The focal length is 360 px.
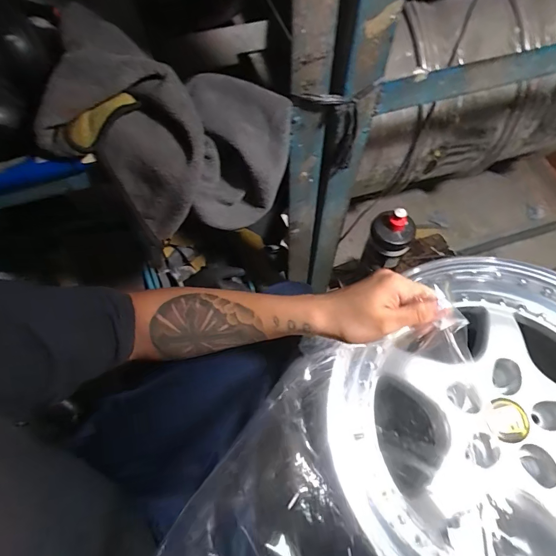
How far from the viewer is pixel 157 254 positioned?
88.8 centimetres

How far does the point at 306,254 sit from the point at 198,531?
0.46 m

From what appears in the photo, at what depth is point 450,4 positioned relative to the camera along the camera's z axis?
71.0 centimetres

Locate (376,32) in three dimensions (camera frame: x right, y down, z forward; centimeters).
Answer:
(9.5, -23.5, 34.9)

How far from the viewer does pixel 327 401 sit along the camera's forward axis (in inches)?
19.56

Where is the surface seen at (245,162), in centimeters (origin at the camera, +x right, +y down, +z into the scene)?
(-3.4, -12.0, 37.9)

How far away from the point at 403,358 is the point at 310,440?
19.3 centimetres

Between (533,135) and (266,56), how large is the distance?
772mm

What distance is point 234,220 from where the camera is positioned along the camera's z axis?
0.45 metres

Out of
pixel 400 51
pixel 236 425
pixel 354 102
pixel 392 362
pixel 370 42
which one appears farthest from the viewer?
pixel 400 51

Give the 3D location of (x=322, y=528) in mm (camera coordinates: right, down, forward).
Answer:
(54, 310, 447)

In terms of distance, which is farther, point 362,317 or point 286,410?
point 286,410

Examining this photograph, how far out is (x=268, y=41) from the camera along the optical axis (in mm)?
491

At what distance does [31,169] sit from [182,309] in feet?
0.66

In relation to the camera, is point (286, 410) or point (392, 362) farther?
point (392, 362)

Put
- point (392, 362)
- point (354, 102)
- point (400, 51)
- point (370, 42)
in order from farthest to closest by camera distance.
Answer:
point (400, 51) > point (392, 362) > point (354, 102) > point (370, 42)

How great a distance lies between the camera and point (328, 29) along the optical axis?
0.34 m

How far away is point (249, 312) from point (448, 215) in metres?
1.07

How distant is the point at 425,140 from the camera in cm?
76.2

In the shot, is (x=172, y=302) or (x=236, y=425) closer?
(x=172, y=302)

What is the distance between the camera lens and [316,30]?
0.34m

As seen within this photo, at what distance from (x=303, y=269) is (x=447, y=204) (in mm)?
795

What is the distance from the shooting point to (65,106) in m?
0.33
